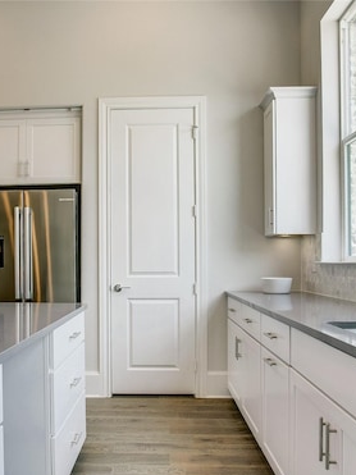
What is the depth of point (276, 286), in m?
2.934
